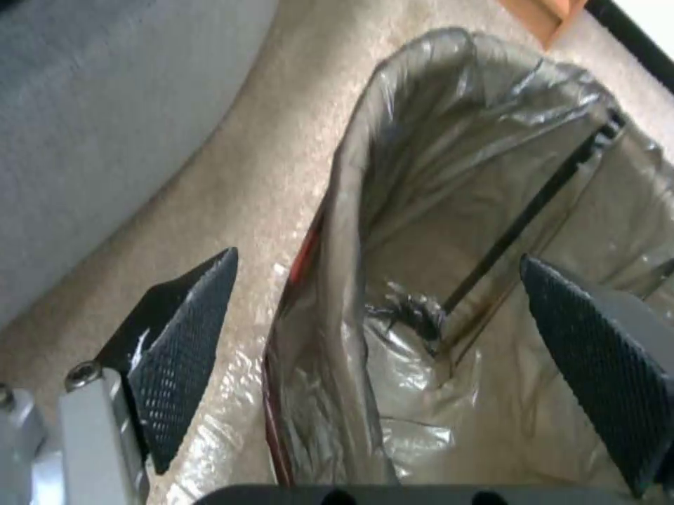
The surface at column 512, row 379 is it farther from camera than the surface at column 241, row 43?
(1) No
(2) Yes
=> (1) No
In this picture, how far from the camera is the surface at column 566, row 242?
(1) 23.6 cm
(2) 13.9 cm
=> (1) 23.6 cm
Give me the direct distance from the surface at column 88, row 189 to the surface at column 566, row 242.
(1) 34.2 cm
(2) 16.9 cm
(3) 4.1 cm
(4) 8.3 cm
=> (1) 34.2 cm
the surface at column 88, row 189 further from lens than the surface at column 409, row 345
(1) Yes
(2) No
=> (2) No
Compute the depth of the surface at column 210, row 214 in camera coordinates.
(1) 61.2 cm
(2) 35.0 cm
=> (2) 35.0 cm
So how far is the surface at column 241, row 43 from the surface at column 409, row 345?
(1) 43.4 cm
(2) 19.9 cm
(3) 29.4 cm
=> (3) 29.4 cm
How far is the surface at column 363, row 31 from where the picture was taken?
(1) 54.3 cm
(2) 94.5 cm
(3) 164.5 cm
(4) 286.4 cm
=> (1) 54.3 cm
